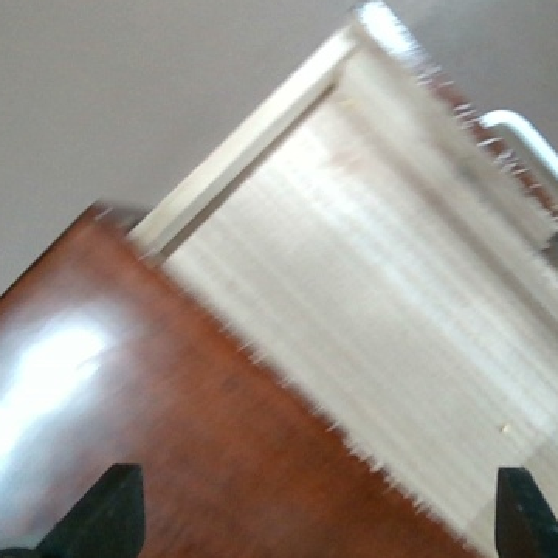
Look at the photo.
Work out how the tool tip must move in its own frame to touch the handle located at (515,129). Roughly is fine. Use a full sentence.
Along the gripper's own axes, the handle located at (515,129) is offset from the fingertips by 13cm right, 14cm up and 31cm forward.
